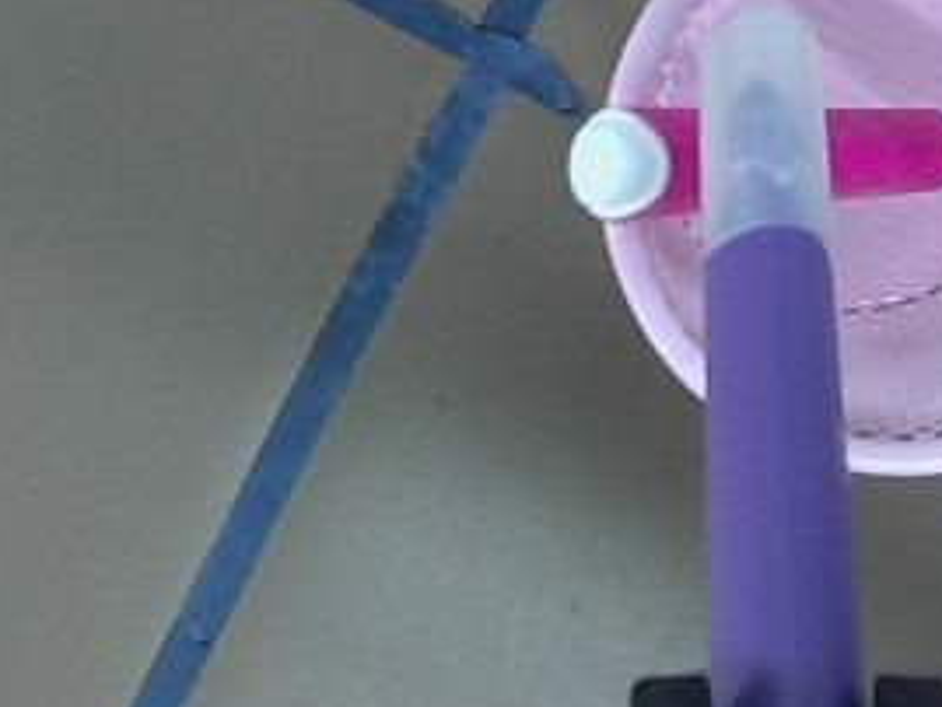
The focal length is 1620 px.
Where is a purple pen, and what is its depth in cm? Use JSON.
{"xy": [782, 575], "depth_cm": 16.0}
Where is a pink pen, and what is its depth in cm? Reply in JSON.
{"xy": [635, 155], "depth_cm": 20.6}
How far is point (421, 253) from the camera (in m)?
0.323
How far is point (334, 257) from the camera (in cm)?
32.3
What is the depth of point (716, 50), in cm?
20.9
